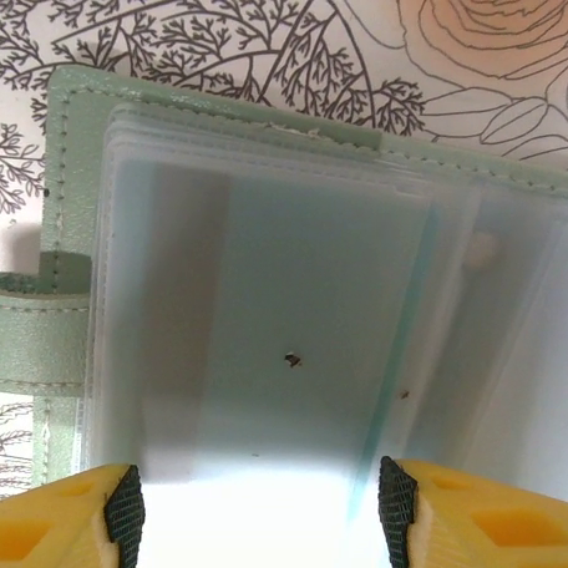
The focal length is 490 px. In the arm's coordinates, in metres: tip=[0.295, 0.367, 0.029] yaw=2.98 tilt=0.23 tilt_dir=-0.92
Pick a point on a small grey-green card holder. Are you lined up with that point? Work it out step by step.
Small grey-green card holder: pixel (31, 343)
Spot straight below the gripper: (267, 458)
Gap right in the image: about -0.047 m
Gap up in the image: about 0.026 m
Image right, in the arm's axes = (cos(yaw), sin(yaw)) = (cos(2.98), sin(2.98)) = (-0.987, 0.161)
Image up, in the arm's axes = (-sin(yaw), cos(yaw)) = (-0.161, -0.987)
Move = gap right * image right + gap up * image up = -0.047 * (-0.987, 0.161) + 0.026 * (-0.161, -0.987) = (0.042, -0.033) m
Goal = tip + move = (0.295, 0.367) + (0.042, -0.033) = (0.337, 0.334) m
Distance to move = sqrt(0.042^2 + (-0.033)^2) = 0.053 m
Lined up (within 0.02 m)? 0.053 >= 0.02, so no
